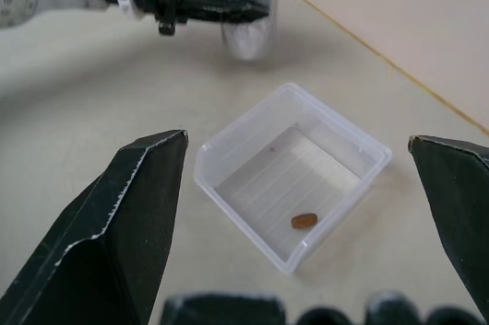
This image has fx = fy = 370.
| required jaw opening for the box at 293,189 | 109 mm |
